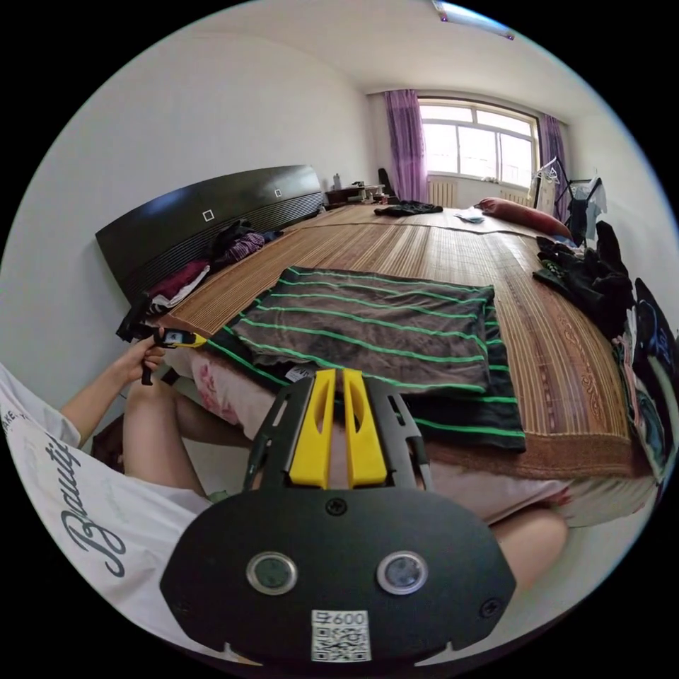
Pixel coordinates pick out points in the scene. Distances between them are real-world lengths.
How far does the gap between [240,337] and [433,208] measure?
168.9 cm

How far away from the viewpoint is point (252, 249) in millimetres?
1008

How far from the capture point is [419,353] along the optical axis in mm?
313

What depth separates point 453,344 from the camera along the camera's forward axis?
1.006 feet

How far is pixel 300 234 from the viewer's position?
110.3cm

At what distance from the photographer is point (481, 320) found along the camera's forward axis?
1.095 feet

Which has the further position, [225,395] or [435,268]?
[435,268]

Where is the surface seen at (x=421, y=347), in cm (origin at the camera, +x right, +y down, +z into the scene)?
(14.3, -0.1, 32.1)

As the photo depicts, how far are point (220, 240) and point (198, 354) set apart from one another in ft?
3.132

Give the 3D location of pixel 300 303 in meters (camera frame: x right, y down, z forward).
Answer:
(-0.089, -0.110, 0.485)

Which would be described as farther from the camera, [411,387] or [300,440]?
[411,387]

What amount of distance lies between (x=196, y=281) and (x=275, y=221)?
1143 millimetres

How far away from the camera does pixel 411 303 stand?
418 millimetres

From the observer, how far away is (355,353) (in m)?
0.337

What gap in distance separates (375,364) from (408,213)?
4.407 ft

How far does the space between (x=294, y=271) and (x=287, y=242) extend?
0.538 meters

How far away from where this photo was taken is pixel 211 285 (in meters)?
0.768

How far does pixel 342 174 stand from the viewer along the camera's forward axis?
231.5 cm

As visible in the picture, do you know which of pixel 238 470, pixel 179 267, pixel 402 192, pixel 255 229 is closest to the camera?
pixel 238 470

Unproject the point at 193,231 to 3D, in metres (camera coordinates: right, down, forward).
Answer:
(-0.978, -0.792, 1.008)

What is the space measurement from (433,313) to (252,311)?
441 millimetres

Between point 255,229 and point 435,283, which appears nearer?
point 435,283

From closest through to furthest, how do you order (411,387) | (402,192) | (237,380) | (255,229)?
(411,387), (237,380), (255,229), (402,192)
